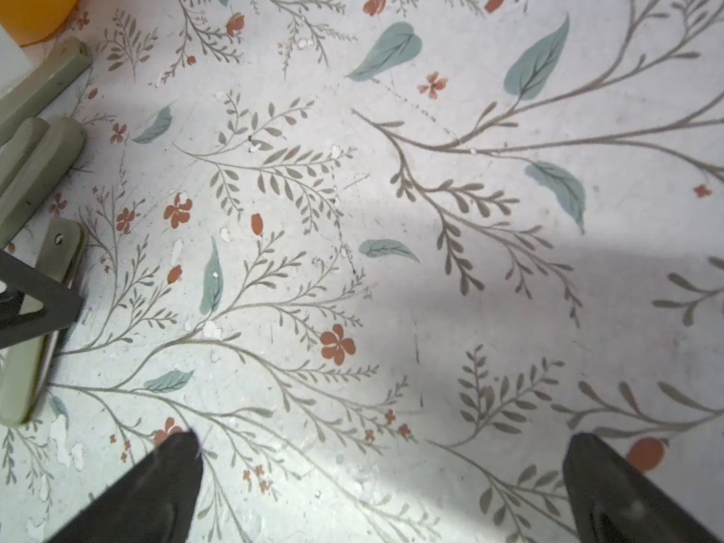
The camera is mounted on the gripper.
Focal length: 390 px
The spot at pixel <376, 161> and the spot at pixel <545, 216>: which of them is farther from the lens?
The spot at pixel <376, 161>
Is the spot at pixel <450, 287> nearer to the camera than the spot at pixel <149, 456>, or the other way round?
The spot at pixel <149, 456>
Pick the nearer of the spot at pixel <710, 71> and the spot at pixel <187, 383>.
The spot at pixel <710, 71>
If you measured straight from the spot at pixel <710, 71> to the spot at pixel <187, 383> with a ruler, what would you get?
8.9 inches
In this picture, how far from the camera is the spot at pixel <249, 486>?
6.3 inches
Please estimate how far the spot at pixel <450, 287> lies from the spot at pixel <149, 456>.
3.8 inches
How much distance lies between the spot at pixel <545, 216> and the spot at pixel <376, 161>, point to point?
2.7 inches
